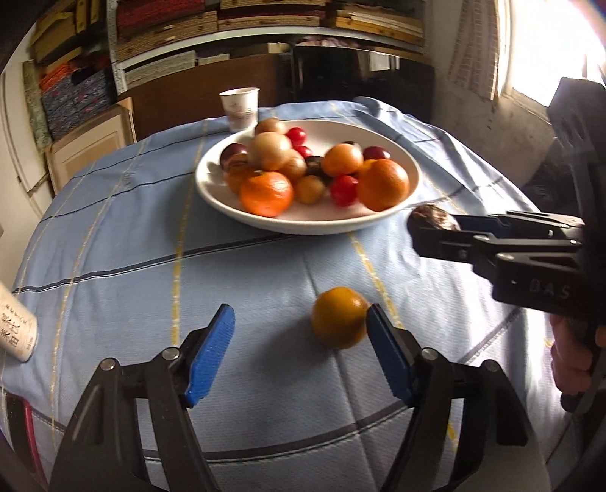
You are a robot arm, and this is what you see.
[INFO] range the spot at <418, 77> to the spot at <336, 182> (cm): 148.1
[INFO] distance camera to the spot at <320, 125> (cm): 33.0
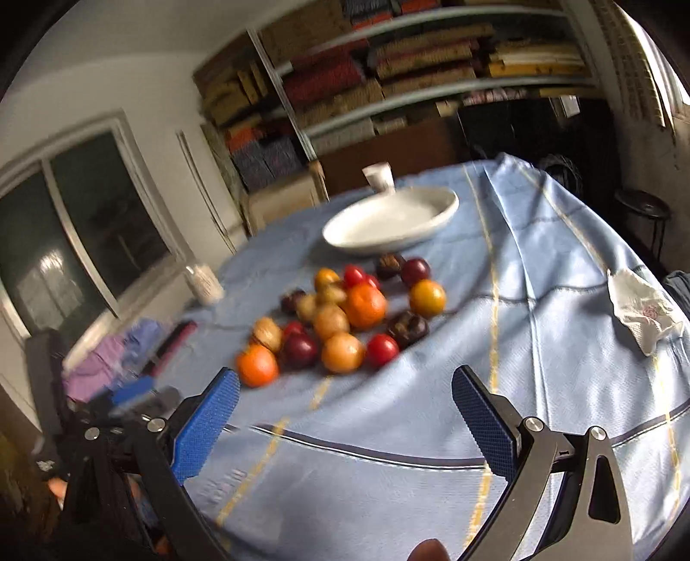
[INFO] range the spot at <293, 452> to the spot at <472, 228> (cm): 38.5
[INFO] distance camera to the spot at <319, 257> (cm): 50.1
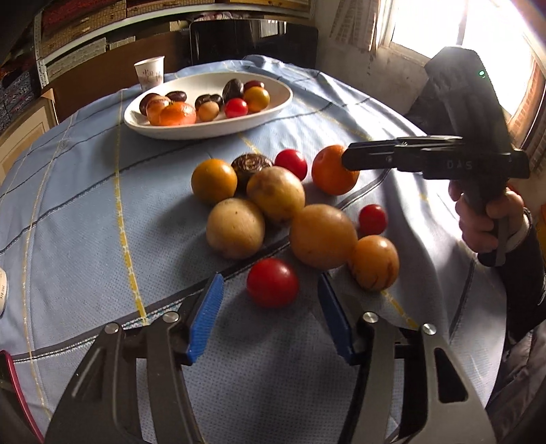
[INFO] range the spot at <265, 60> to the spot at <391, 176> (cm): 54.4
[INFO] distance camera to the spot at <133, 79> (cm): 78.2
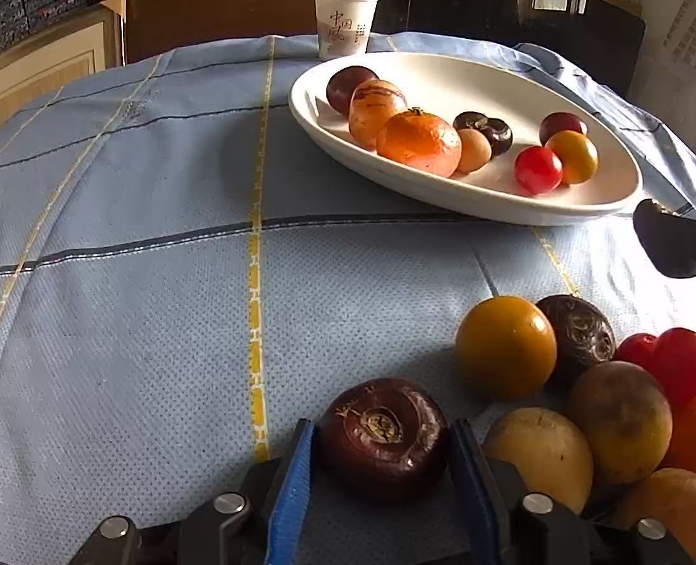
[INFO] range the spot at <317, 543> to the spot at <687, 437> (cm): 13.7
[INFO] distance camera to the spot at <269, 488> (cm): 8.1
